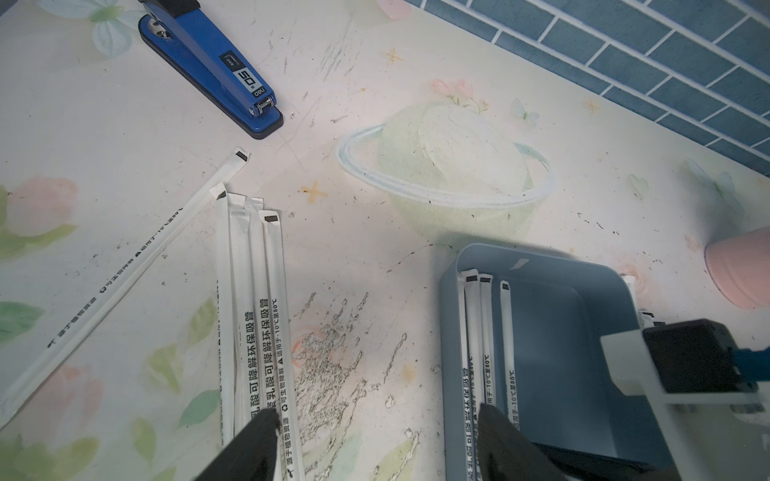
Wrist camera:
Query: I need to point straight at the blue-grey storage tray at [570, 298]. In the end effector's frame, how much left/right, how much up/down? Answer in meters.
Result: Go 0.205 m to the right and 0.076 m down.
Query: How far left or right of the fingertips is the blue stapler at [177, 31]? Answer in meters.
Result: Should be 0.162 m to the left.
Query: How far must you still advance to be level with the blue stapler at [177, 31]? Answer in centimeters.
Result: Estimated 21.3 cm.
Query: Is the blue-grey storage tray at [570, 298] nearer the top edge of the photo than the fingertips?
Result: Yes.
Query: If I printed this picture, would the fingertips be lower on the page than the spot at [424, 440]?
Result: No.
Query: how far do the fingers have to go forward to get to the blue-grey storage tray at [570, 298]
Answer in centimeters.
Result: Roughly 17.2 cm.
